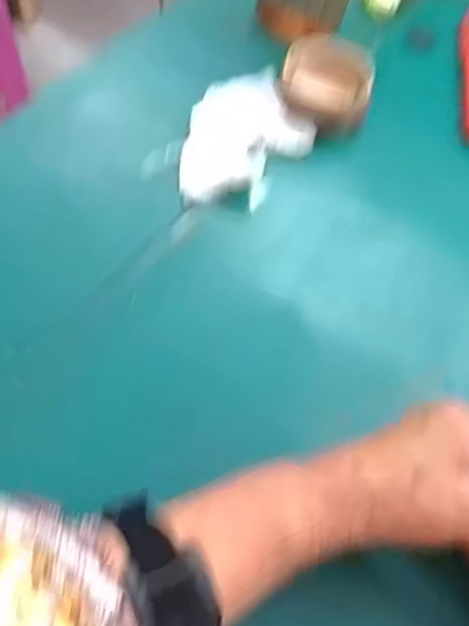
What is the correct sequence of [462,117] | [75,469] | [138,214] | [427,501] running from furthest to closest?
[462,117], [138,214], [75,469], [427,501]

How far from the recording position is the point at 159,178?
0.448 m

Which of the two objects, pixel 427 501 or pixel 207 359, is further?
pixel 207 359

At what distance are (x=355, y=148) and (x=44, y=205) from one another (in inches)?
9.62

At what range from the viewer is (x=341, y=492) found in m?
0.312

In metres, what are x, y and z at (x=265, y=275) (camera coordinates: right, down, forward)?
(0.019, -0.026, 0.437)

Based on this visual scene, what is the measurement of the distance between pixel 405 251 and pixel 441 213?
0.155ft

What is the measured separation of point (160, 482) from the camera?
0.357 m

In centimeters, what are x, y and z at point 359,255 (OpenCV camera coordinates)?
(8.4, -4.1, 45.7)

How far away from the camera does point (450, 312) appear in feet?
1.448

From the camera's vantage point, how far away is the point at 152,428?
367 mm

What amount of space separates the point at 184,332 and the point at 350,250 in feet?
0.450

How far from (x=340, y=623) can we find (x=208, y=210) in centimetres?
25.4

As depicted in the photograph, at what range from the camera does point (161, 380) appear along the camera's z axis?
0.378 metres

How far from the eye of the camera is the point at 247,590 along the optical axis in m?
0.301

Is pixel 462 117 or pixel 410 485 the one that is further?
pixel 462 117

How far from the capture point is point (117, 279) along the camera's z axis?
40.3cm

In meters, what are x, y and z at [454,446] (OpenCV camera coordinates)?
(0.100, 0.060, 0.327)

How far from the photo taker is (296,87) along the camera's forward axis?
497 mm

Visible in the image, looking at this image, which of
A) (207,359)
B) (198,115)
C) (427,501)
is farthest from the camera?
(198,115)

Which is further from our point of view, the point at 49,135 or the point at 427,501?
the point at 49,135

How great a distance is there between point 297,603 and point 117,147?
299mm

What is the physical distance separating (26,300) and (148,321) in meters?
0.075
